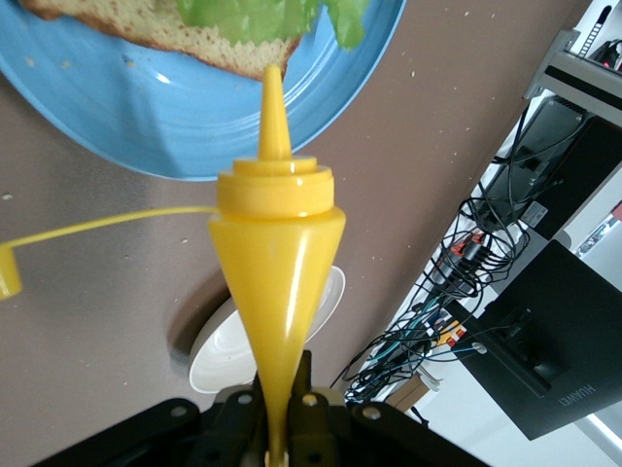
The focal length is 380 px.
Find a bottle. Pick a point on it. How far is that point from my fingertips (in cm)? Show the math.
Where the fingertips would meet: at (288, 372), depth ≈ 16.4 cm
Bottle: at (277, 226), depth ≈ 10.9 cm
Forward = object depth - fingertip depth = 10.9 - 16.4 = -5.5 cm
Right of the fingertips ≈ 0.0 cm
Down from the fingertips ≈ -6.2 cm
Straight-line distance = √(forward² + right² + down²) = √((-5.5)² + 0.0² + (-6.2)²) = 8.3 cm
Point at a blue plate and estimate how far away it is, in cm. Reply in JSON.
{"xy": [162, 114], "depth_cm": 19.1}
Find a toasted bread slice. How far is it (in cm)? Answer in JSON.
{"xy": [150, 23], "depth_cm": 14.9}
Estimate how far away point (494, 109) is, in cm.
45.8
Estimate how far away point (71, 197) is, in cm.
19.9
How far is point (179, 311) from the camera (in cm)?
32.5
